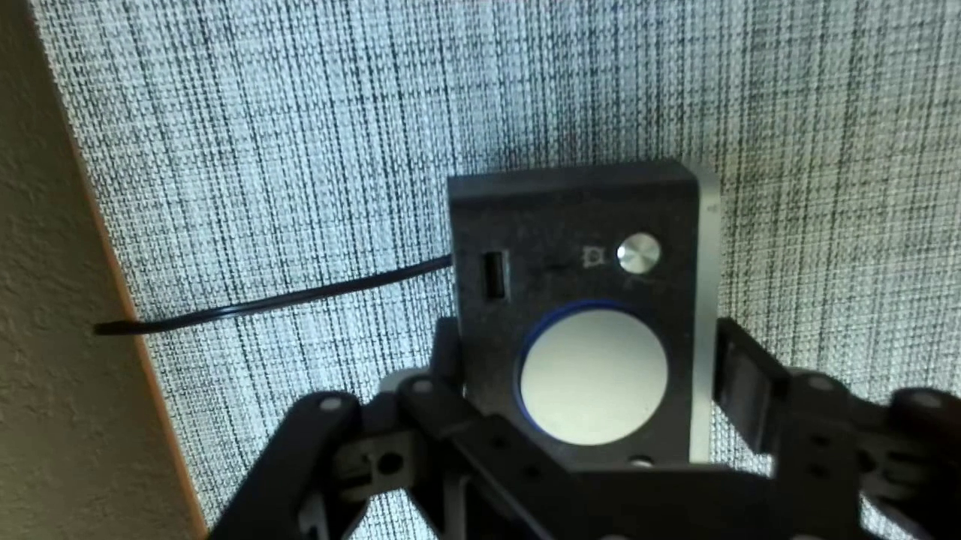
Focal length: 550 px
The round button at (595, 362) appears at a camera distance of 137 mm.
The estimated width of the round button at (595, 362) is 37 mm.
